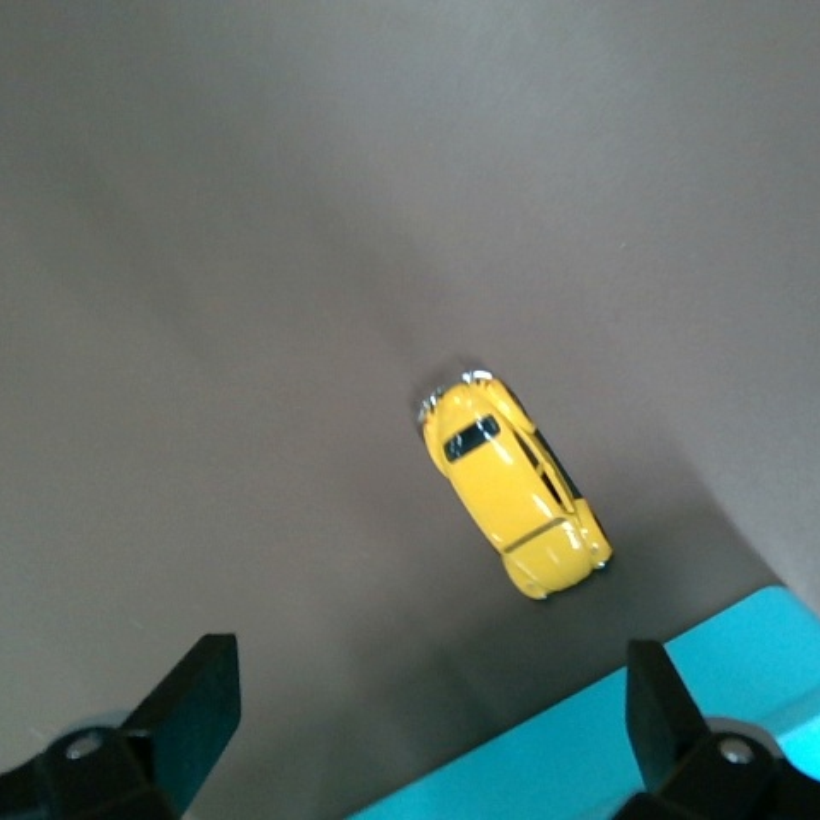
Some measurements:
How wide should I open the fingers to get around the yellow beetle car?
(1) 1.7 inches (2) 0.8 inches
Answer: (1) 1.7 inches
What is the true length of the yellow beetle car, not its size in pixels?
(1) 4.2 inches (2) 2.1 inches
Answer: (1) 4.2 inches
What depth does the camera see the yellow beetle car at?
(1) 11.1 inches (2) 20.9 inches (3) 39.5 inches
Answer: (1) 11.1 inches
